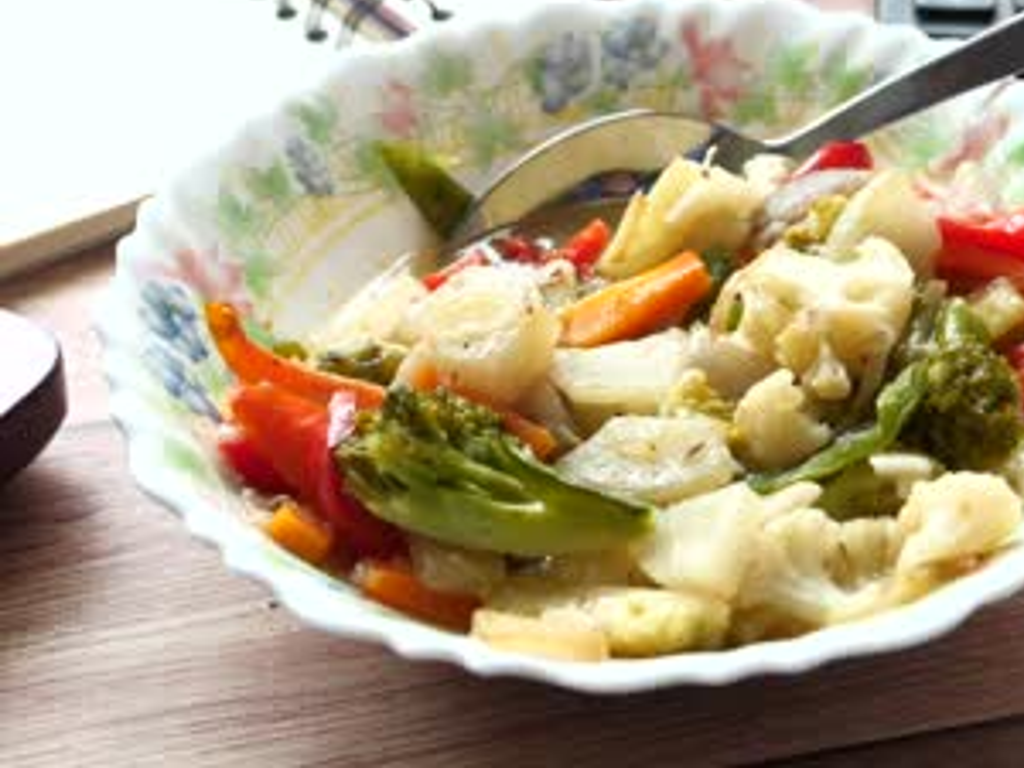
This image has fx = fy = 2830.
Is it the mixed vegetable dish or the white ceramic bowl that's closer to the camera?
Closer: the mixed vegetable dish
